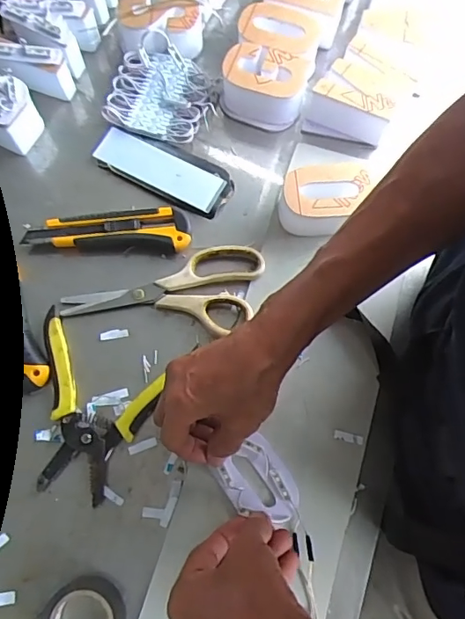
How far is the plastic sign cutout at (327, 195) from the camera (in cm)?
47.3
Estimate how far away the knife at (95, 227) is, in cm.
47.6
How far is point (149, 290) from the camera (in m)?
0.458
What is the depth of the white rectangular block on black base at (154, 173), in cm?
50.4
